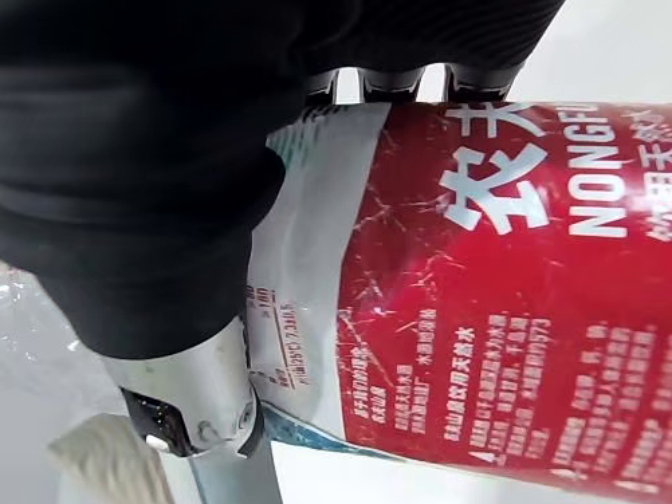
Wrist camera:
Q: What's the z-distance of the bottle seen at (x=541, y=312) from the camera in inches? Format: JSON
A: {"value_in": 2.4}
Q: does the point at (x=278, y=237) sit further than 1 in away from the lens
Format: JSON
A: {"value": true}
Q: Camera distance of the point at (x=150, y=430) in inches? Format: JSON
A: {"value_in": 2.7}
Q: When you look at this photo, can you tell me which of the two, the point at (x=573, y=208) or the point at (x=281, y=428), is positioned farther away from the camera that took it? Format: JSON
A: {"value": "point at (x=281, y=428)"}
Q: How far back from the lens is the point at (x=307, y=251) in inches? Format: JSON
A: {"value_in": 2.8}
